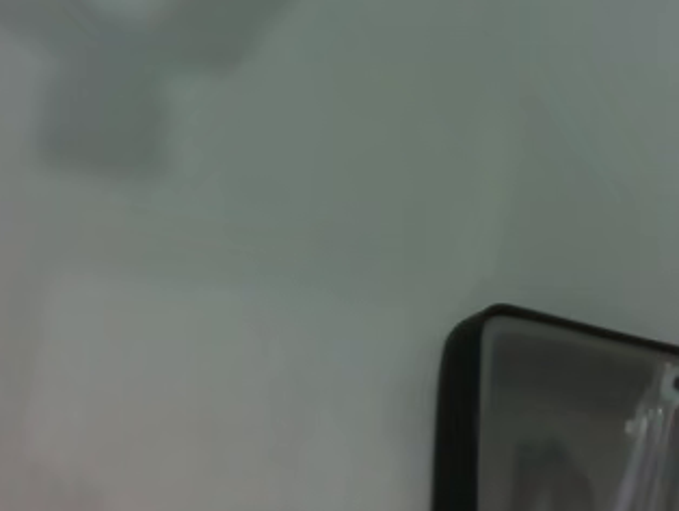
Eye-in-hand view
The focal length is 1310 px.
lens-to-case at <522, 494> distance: 251mm
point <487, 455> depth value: 249mm
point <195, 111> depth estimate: 248mm
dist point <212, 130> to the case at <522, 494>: 91mm
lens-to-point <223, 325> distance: 239mm
